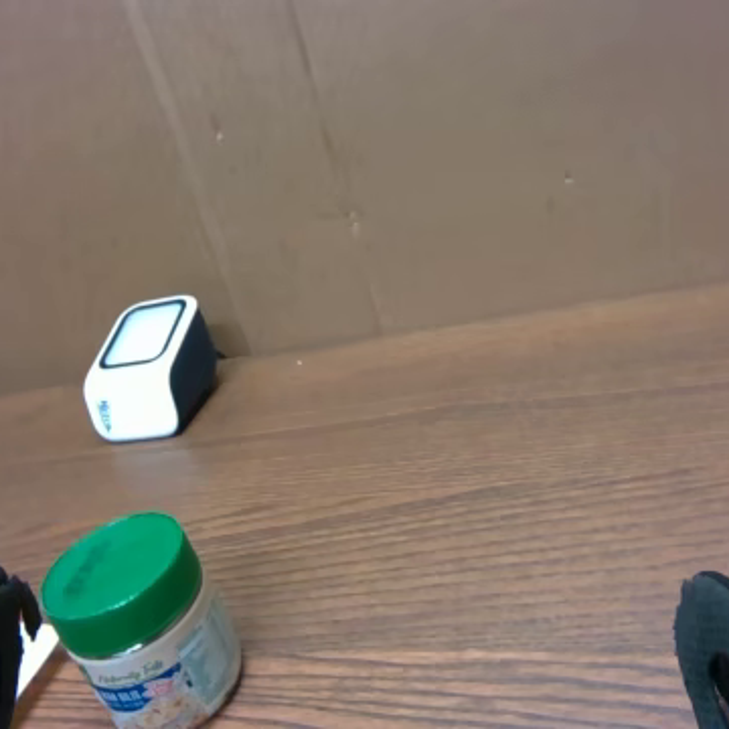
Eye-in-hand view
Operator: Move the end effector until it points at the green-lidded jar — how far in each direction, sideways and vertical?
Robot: Left 0.095m and down 0.131m
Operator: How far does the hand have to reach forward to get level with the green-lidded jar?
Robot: Roughly 0.128m
